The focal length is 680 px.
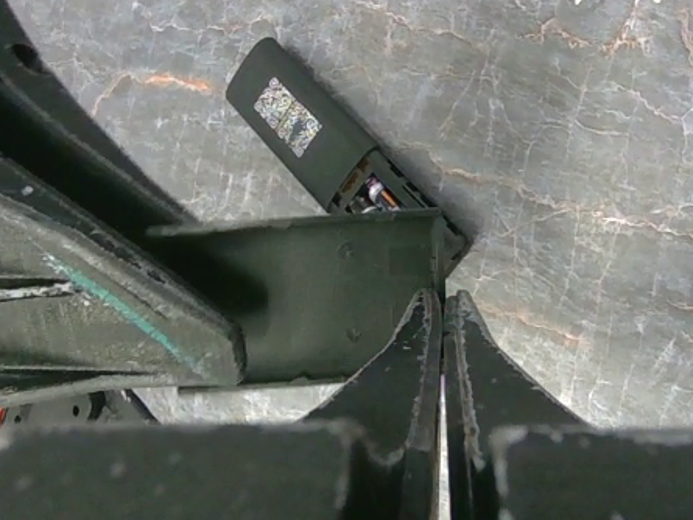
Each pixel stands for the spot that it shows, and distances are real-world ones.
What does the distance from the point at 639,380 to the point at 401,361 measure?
0.168m

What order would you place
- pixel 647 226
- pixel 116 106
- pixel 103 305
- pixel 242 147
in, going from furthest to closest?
1. pixel 116 106
2. pixel 242 147
3. pixel 647 226
4. pixel 103 305

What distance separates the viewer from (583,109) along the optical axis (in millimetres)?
250

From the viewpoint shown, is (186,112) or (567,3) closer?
(567,3)

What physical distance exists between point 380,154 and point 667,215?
0.404 feet

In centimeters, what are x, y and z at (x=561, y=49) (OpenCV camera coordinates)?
(8.6, -8.4, 25.6)

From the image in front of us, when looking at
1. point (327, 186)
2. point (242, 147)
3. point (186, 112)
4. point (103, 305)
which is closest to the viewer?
point (103, 305)

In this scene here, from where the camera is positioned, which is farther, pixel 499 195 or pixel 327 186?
pixel 327 186

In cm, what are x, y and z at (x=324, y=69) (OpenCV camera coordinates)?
(-1.0, -9.3, 32.8)

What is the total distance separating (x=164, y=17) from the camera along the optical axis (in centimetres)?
40.0

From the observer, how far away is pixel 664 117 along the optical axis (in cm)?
23.1

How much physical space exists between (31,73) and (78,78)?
0.308 m

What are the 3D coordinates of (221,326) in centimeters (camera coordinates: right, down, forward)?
(-2.4, 1.3, 14.2)

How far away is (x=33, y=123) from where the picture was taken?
15.4cm

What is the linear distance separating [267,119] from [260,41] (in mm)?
41

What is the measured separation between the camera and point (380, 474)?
44mm

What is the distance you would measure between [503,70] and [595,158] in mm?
56

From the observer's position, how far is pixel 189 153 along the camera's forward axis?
0.381m

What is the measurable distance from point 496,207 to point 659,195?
2.59 inches

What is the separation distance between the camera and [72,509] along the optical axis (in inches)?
1.37

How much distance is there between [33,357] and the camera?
151 millimetres

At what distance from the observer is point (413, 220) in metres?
0.148

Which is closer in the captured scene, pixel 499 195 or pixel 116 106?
pixel 499 195
